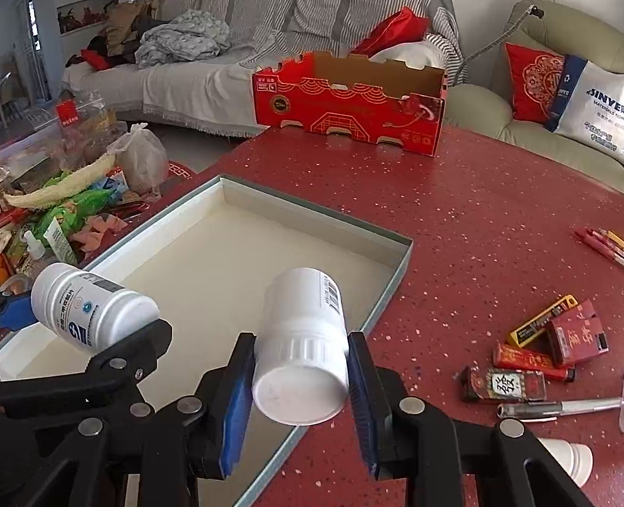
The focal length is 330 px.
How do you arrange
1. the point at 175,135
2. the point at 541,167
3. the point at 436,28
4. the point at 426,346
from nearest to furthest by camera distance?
the point at 426,346 < the point at 541,167 < the point at 436,28 < the point at 175,135

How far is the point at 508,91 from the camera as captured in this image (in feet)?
3.511

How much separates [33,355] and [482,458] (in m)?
0.296

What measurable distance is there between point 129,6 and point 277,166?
2618 millimetres

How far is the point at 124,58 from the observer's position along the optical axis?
1.809m

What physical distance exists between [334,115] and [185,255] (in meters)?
0.307

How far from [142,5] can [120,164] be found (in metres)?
2.260

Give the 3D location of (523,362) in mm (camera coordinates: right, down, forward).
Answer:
(155, 78, 199)

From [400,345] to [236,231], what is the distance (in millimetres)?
182

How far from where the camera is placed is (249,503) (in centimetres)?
13.4

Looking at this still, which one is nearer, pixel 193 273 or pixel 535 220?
pixel 193 273

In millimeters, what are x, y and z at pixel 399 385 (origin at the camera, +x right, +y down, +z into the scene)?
(24, 36, 85)

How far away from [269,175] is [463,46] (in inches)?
67.01

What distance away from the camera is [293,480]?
158mm

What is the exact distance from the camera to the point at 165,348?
0.147 m

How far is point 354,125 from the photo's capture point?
0.461 metres

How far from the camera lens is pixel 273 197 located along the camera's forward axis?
0.307m

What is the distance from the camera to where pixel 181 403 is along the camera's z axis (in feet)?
0.241

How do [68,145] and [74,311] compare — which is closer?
[74,311]

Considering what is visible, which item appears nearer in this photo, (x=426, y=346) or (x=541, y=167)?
(x=426, y=346)

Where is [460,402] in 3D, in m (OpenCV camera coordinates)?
(0.099, 0.098, 0.191)

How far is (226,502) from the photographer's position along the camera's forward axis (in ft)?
0.467

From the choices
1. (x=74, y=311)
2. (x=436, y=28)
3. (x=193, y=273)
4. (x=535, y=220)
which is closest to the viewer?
(x=74, y=311)
